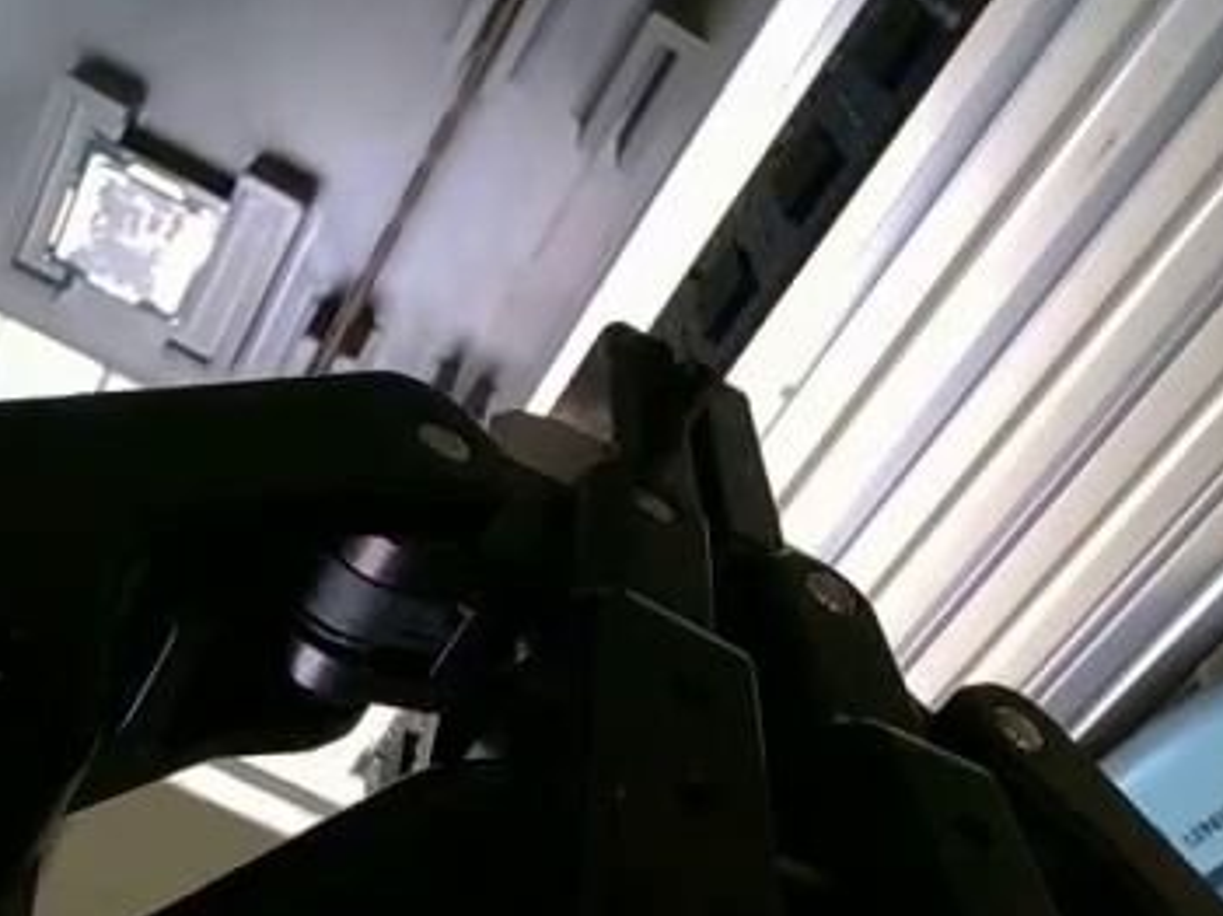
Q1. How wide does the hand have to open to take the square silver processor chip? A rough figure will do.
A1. roughly 35 mm

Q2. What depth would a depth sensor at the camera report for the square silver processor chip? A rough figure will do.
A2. roughly 341 mm

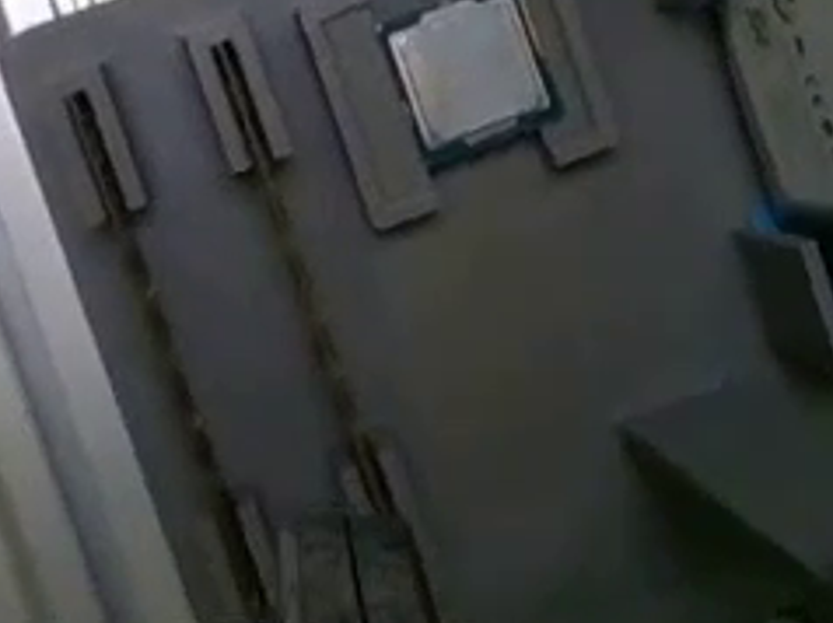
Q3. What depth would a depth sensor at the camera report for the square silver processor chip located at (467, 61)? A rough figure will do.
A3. roughly 334 mm

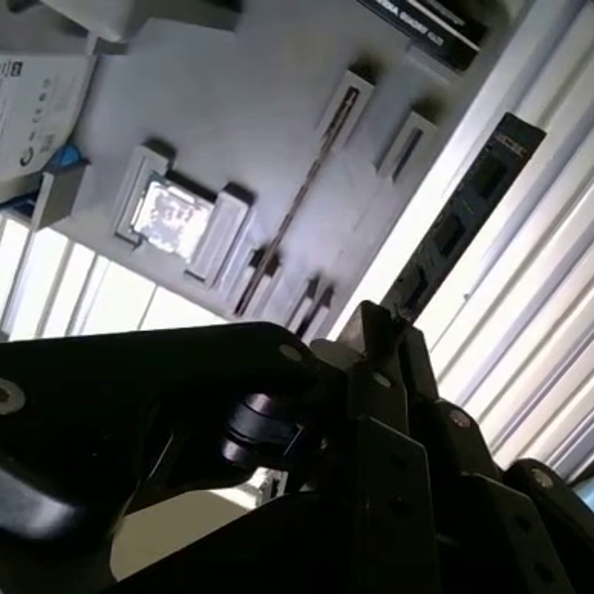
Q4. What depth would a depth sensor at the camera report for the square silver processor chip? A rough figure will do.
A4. roughly 326 mm

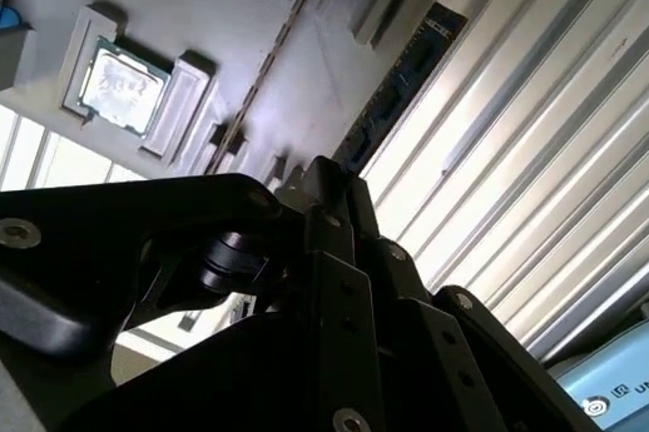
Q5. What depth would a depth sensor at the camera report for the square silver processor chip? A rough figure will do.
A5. roughly 238 mm

